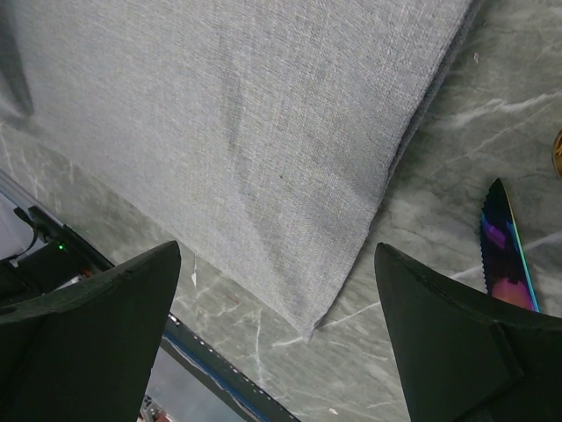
- From the camera, how far is the iridescent knife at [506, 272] (cm)?
= 14.9
- Do I correct left or right to get aligned with the iridescent knife?
= right
